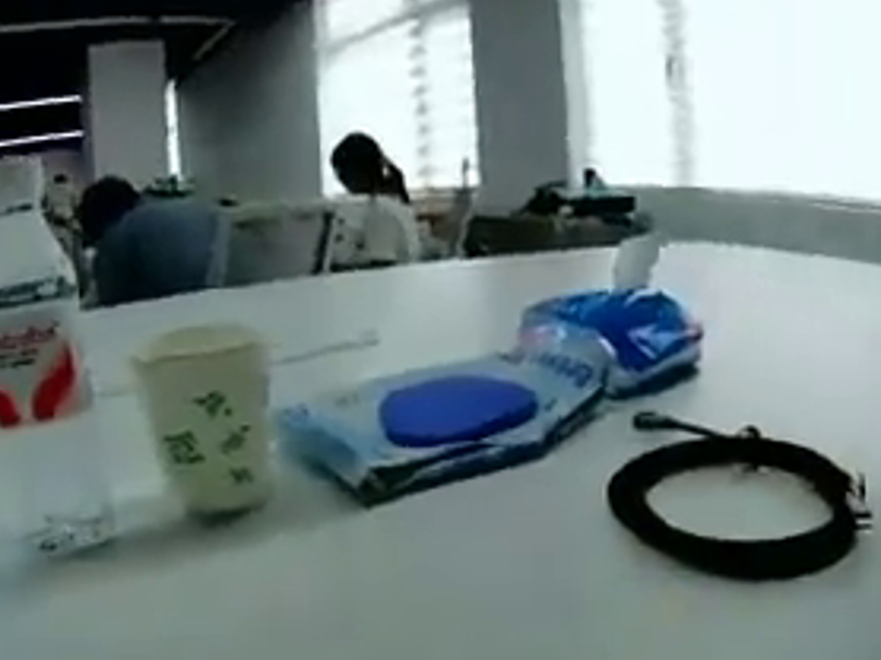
width across the paper cup seen at (201, 379) (mm) = 55
closer: the blue tissue pack seen at (391, 436) or the paper cup seen at (201, 379) = paper cup
the bottle depth (from camera) (mm) = 241
